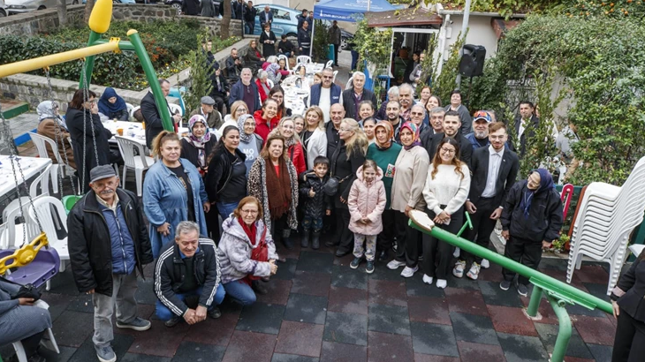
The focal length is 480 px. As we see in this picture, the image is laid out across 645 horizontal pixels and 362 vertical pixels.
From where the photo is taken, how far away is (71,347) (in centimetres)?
407

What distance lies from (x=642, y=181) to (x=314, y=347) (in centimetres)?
369

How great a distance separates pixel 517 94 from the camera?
30.3 feet

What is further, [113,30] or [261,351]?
[113,30]

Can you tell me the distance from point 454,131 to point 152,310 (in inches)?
145

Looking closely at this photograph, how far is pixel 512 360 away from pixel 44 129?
626 centimetres

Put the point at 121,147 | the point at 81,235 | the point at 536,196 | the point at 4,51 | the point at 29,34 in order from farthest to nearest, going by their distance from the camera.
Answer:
the point at 29,34
the point at 4,51
the point at 121,147
the point at 536,196
the point at 81,235

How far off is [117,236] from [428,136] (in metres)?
3.67

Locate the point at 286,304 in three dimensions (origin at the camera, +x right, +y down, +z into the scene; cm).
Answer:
(-36, 124, 481)

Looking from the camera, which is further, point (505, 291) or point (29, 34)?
point (29, 34)

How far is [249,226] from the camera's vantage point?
15.1ft

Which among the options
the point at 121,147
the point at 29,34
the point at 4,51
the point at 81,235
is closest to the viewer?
the point at 81,235

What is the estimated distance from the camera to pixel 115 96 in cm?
771

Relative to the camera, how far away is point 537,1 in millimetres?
11250

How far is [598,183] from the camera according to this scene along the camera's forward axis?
5332mm

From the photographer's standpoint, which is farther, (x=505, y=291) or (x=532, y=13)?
(x=532, y=13)

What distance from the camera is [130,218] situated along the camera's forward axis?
12.9 ft

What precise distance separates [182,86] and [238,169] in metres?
5.29

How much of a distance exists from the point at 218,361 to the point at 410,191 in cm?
257

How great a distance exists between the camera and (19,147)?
8.09 metres

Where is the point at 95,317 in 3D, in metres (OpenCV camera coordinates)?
(-1.84, 1.11, 3.88)

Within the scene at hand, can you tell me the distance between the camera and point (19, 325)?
347cm

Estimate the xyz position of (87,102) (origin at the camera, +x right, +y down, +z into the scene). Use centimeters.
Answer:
(-252, -84, 510)
